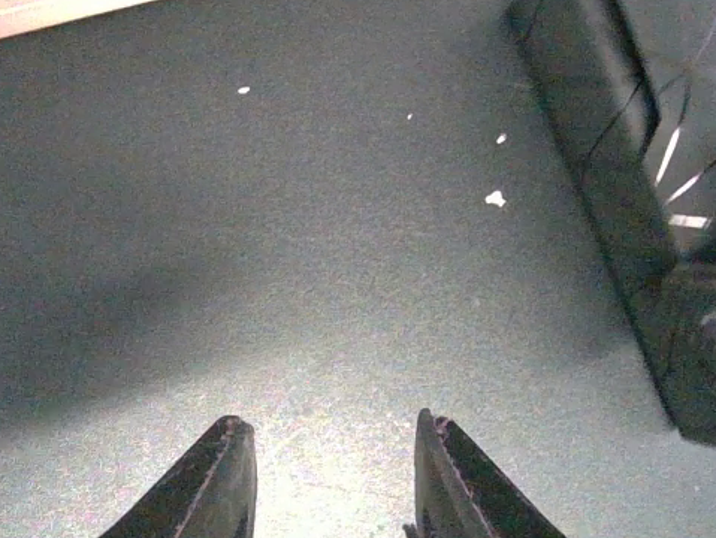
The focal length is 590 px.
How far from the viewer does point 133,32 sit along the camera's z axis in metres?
0.128

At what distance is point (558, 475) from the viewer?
0.189 metres

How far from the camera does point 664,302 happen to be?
0.184m

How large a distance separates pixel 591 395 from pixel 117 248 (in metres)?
0.152

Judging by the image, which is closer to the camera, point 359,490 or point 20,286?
point 20,286

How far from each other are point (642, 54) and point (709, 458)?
15.4 cm

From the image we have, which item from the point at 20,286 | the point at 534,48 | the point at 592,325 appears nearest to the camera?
the point at 20,286

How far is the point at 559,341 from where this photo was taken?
0.616ft

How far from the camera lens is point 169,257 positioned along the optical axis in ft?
0.438

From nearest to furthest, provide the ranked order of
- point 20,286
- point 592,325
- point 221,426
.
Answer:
point 221,426 < point 20,286 < point 592,325

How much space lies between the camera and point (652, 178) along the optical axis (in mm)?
164

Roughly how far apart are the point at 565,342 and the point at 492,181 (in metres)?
0.057

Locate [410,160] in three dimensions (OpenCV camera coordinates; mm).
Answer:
(14, -30, 161)

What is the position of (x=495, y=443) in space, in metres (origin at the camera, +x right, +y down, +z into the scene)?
(0.041, 0.052, 0.178)

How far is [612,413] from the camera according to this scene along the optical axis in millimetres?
199

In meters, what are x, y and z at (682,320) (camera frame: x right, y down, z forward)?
(0.098, 0.015, 0.182)

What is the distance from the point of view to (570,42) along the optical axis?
161 millimetres

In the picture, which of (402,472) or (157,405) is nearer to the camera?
(157,405)

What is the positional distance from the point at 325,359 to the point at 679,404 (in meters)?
0.130

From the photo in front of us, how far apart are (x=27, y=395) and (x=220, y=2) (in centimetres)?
9.9

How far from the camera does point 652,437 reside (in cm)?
20.9

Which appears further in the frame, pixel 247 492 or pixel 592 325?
pixel 592 325

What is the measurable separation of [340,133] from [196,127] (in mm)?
37
